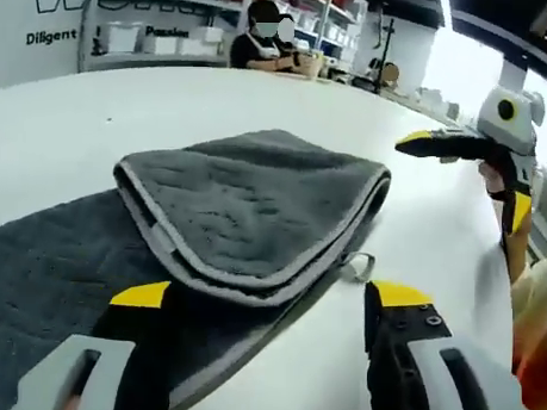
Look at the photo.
What distance separates the seated person located at [259, 38] from the camera?
(A) 2.34 metres (B) 3.90 metres (C) 1.41 metres
(C)
I'm trying to figure out if the surface at [416, 33] or the dark grey towel located at [241, 205] is closer to the camera. Which?
(A) the surface at [416, 33] (B) the dark grey towel located at [241, 205]
(B)
Which has more distance from the camera: the surface at [277, 371] or the surface at [299, 7]?
(A) the surface at [299, 7] (B) the surface at [277, 371]
(A)
Give the depth of the surface at [167, 10] relative to the camera.
(A) 1.32 metres (B) 1.90 metres (C) 0.92 metres (D) 0.64 metres
(B)
Does the surface at [436, 241] fall at a range of less than 0.14 metres from the camera?
(A) No (B) Yes
(A)
Of the surface at [91, 67] and the surface at [285, 161], which has the smaller depth?
(A) the surface at [285, 161] (B) the surface at [91, 67]
(A)
